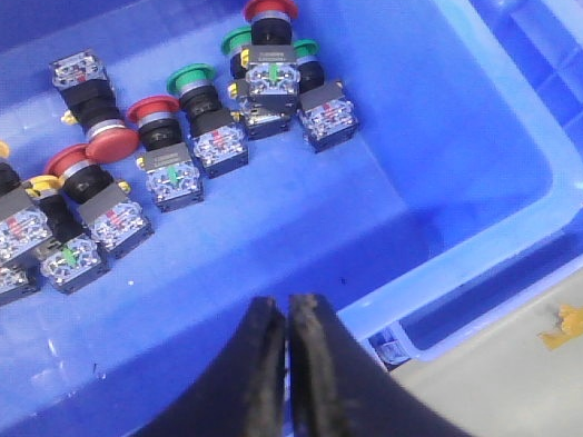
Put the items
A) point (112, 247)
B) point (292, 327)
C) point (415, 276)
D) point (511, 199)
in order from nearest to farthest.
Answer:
point (292, 327), point (415, 276), point (511, 199), point (112, 247)

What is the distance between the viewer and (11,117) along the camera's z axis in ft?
1.33

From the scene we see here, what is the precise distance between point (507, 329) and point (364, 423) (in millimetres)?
1238

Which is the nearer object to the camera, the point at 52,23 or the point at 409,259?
the point at 409,259

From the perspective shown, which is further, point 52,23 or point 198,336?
point 52,23

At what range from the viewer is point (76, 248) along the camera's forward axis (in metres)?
0.35

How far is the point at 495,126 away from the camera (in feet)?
0.89

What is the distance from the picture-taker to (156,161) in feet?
1.23

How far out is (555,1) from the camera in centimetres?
27.5

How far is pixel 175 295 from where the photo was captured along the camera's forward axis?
376 mm

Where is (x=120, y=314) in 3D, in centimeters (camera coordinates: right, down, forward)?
(-11.5, 6.4, 36.9)

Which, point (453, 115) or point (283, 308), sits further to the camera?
point (283, 308)

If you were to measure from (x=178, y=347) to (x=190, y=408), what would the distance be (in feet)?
0.98

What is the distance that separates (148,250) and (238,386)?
0.31 meters

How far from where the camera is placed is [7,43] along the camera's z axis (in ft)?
1.34

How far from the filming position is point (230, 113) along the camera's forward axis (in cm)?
38.7

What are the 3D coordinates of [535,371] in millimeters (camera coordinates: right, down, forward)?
(514, 323, 1171)

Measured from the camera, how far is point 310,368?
0.309ft

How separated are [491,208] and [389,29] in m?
0.12

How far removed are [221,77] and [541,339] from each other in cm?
104.2

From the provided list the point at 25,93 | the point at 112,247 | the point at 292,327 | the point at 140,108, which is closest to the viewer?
the point at 292,327

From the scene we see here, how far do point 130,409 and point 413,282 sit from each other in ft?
0.72

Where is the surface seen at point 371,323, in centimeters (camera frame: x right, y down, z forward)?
(3.2, 4.2, 21.9)
